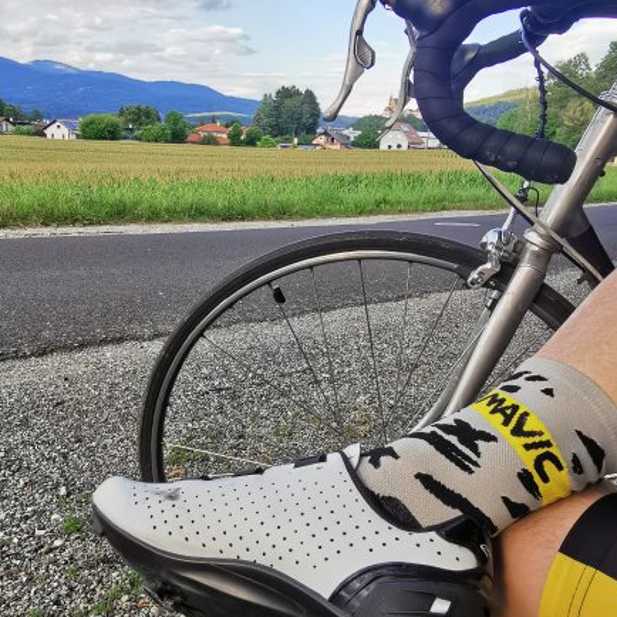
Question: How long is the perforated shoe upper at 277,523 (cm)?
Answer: 22.5

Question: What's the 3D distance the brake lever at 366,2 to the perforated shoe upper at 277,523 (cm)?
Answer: 45.8

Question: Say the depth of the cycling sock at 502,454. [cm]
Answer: 45.7

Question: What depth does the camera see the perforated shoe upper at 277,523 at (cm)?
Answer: 47.5

